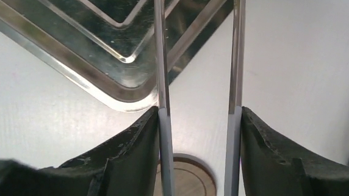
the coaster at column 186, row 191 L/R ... left
